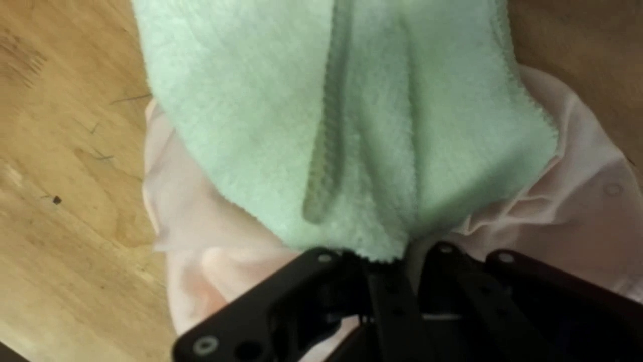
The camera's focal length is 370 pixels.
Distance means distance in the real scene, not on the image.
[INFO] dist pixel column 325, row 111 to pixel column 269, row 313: 0.07 metres
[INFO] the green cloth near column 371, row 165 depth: 0.12 metres
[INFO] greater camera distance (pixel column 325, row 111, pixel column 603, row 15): Pixel column 603, row 15
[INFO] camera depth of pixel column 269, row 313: 0.09 metres
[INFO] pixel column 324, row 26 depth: 0.12 metres
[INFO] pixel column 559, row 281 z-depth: 0.11 metres
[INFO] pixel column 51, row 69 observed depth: 0.19 metres
